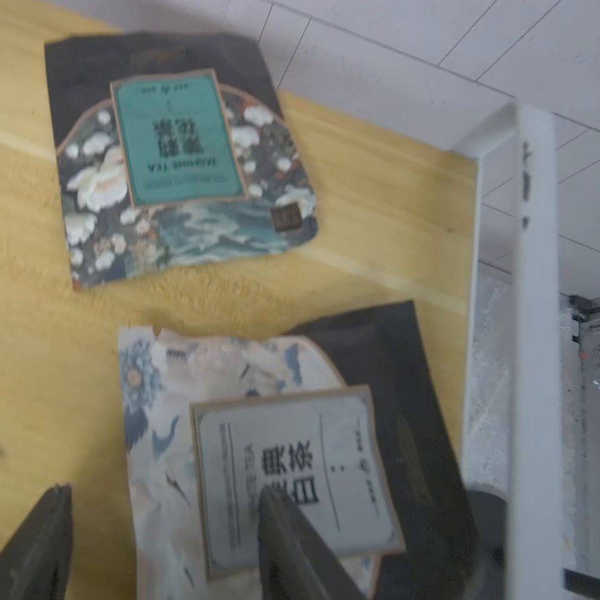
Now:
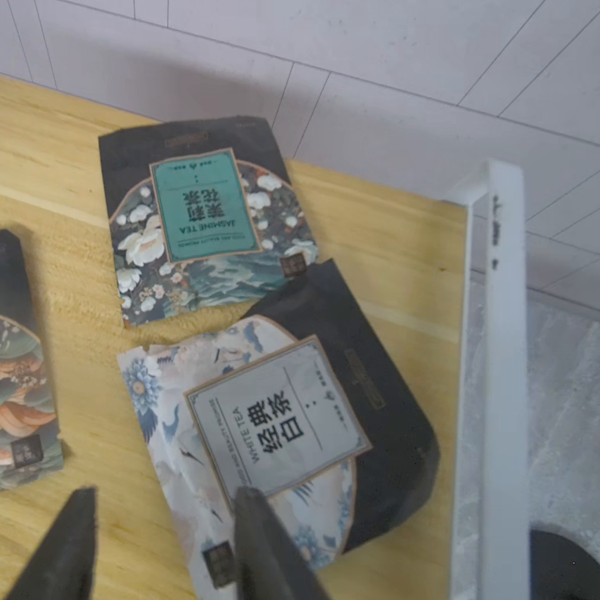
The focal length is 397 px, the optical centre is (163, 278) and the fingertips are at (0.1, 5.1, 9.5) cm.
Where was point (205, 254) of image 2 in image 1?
[179, 199]
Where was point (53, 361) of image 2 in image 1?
out of view
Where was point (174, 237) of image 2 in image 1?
[140, 176]
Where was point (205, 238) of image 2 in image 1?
[180, 179]
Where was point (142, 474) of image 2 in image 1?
[93, 476]
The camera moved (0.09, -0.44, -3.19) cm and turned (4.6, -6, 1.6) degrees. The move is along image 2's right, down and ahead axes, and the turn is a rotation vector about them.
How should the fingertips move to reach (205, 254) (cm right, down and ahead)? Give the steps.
Same point in image 1: (179, 199)
Lens distortion: small, but non-square pixels can throw off triangulation
Depth by eye ≈ 15.3 cm
Right of the camera = (x - centre x) × depth / focal length = (205 - 163) × 15.3 / 397 = 1.6 cm
Down from the camera = (y - centre y) × depth / focal length = (254 - 278) × 15.3 / 397 = -0.9 cm
Offset = (right, down, depth) - fingertips = (1.6, -0.9, 15.3) - (0.1, 5.1, 9.5) = (1.5, -6.0, 5.8) cm
If I closed now, would that point be between the fingertips? no
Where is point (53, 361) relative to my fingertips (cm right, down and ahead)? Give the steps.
Same point in image 1: out of view, so can't triangulate
Depth by eye ≈ 14.5 cm
Right of the camera ≈ -4.0 cm
Down from the camera ≈ 2.8 cm
Offset = (right, down, depth) - fingertips = (-4.0, 2.8, 14.5) - (0.1, 5.1, 9.5) = (-4.1, -2.3, 5.0) cm
If I closed now, would that point be between the fingertips? no
